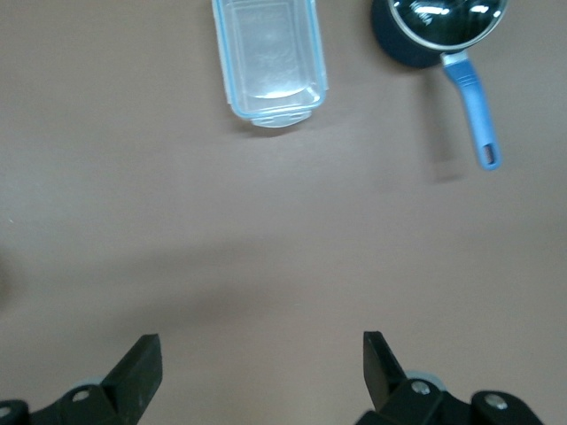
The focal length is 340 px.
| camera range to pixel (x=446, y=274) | 58 cm |
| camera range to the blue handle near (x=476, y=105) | 47 cm |
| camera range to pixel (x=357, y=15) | 54 cm |
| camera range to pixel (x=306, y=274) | 56 cm |
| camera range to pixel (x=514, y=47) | 56 cm |
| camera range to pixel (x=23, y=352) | 54 cm |
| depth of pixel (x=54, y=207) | 52 cm |
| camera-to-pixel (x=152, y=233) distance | 54 cm |
